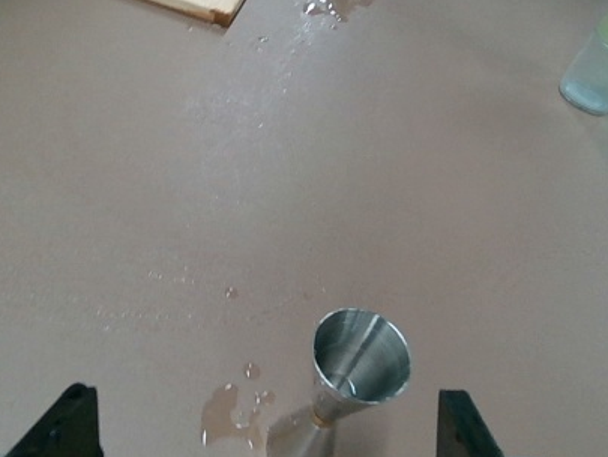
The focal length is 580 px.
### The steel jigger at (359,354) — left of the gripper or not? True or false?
False

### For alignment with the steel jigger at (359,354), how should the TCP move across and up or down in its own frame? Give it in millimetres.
Right 36 mm; down 34 mm

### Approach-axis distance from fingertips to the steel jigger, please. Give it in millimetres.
About 122 mm

